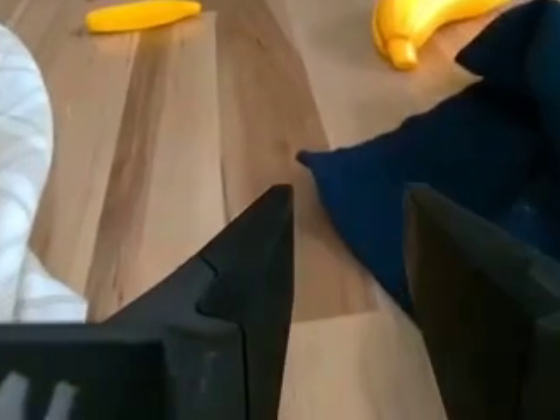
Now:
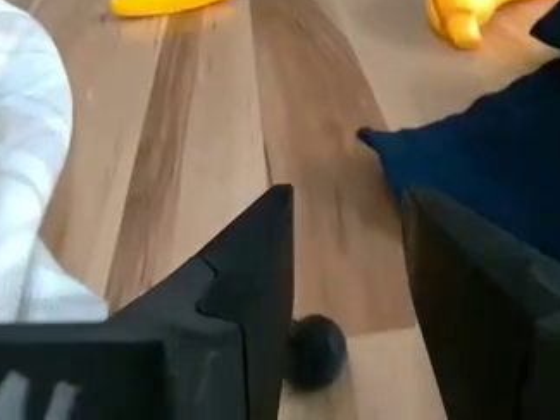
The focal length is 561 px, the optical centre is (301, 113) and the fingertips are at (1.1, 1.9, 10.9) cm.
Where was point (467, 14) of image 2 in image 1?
[404, 39]
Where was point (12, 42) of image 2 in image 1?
out of view
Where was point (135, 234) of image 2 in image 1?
[108, 245]
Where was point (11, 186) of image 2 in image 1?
[3, 204]
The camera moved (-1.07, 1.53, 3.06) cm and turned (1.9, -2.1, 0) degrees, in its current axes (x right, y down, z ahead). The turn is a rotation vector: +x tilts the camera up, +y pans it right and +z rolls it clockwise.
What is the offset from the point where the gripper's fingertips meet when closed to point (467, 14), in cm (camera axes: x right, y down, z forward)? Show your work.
In image 1: (404, 39)
Lens distortion: small
With the camera's turn undone = (404, 39) rotated by (-1.9, 2.1, 0) degrees = (425, 57)
Disparity in y = 57 - 14 = 43 px
Pixels from centre = 57 - 113 = -56 px
Depth = (focal length * move down - pixels from centre * move ahead) / disparity = (561 * 1.53 - (-56) * 3.06) / 43 = (858.33 - (-171.36)) / 43 = 1029.69 / 43 = 23.9 cm
Right of the camera = (x - centre x) * depth / focal length = (467 - 301) * 23.9 / 561 = 7.1 cm
Down from the camera = (y - centre y) * depth / focal length = (14 - 113) * 23.9 / 561 = -4.2 cm
Offset = (right, down, depth) - fingertips = (7.1, -4.2, 23.9) - (1.1, 1.9, 10.9) = (6.0, -6.1, 13.0) cm
Between the fingers? no
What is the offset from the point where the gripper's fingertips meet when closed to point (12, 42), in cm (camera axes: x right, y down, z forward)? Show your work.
In image 1: out of view, so can't triangulate
Depth by eye ~ 25.0 cm
Right of the camera = (x - centre x) * depth / focal length = (12 - 301) * 25.0 / 561 = -12.9 cm
Down from the camera = (y - centre y) * depth / focal length = (42 - 113) * 25.0 / 561 = -3.2 cm
Offset = (right, down, depth) - fingertips = (-12.9, -3.2, 25.0) - (1.1, 1.9, 10.9) = (-14.0, -5.1, 14.1) cm
Between the fingers? no
